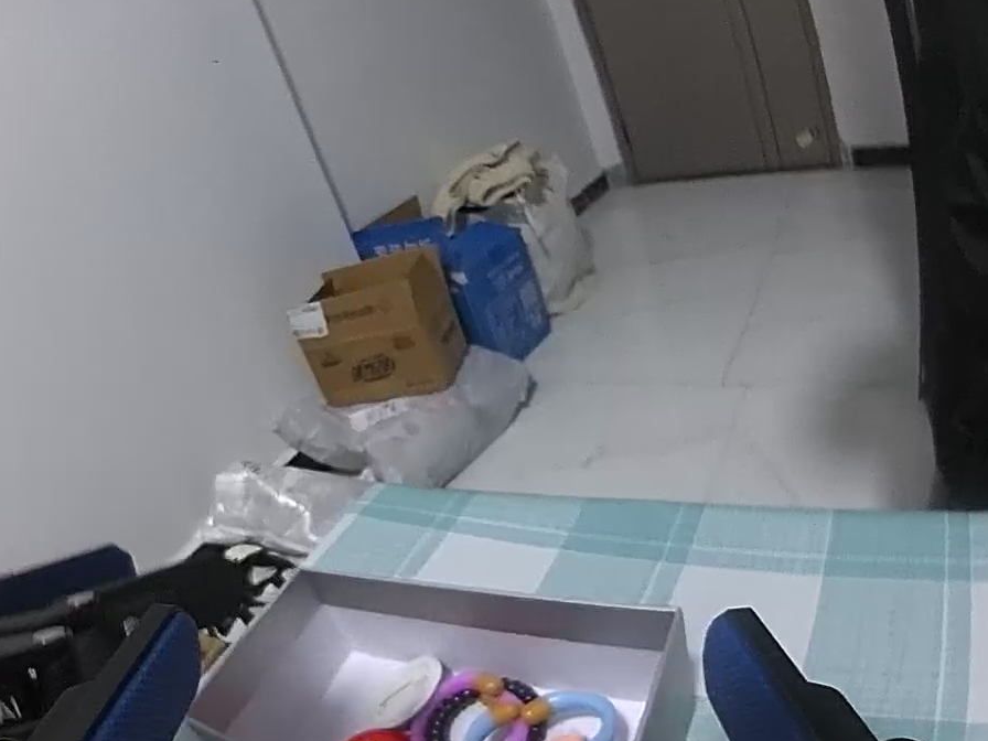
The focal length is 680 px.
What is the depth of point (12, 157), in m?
0.850
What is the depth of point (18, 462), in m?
0.911
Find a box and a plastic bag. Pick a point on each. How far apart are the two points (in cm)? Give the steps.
Box: at (292, 691), depth ≈ 30.5 cm
Plastic bag: at (409, 438), depth ≈ 116.7 cm
Difference across the image ≈ 10.5 cm
Depth difference = 116.7 - 30.5 = 86.2 cm
Distance = √(difference across the image² + depth difference²) = √(10.5² + 86.2²) = 86.8 cm
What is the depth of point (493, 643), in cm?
28.2
